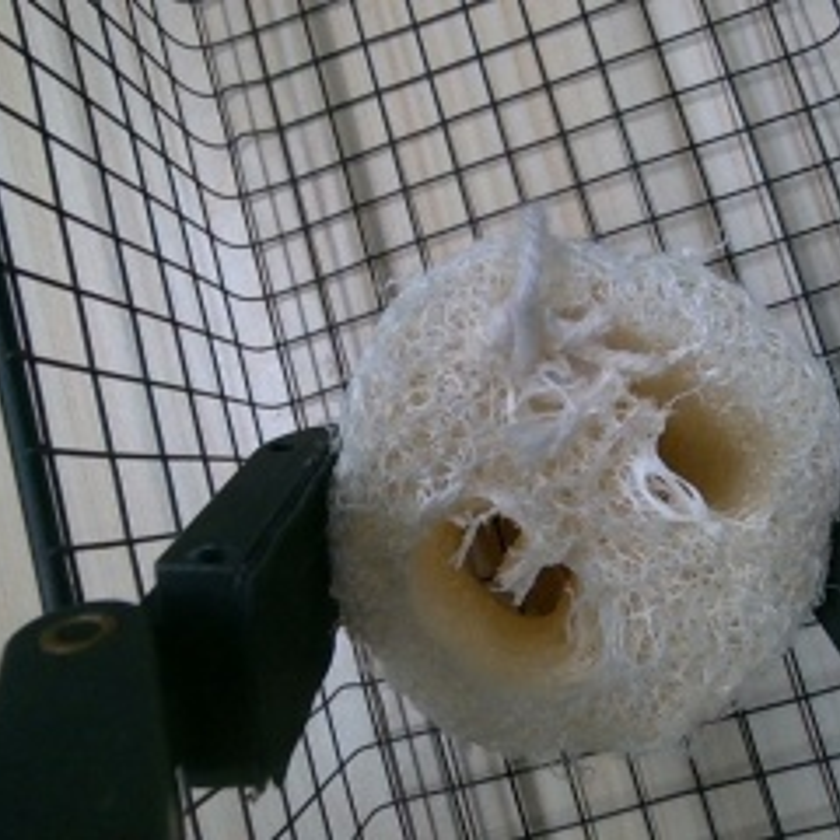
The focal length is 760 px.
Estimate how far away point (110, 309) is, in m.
0.187
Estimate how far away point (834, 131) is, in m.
0.165
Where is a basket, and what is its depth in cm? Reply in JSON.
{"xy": [274, 204], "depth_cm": 18.3}
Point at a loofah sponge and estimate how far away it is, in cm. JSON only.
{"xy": [589, 474], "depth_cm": 7.3}
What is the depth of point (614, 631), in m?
0.072
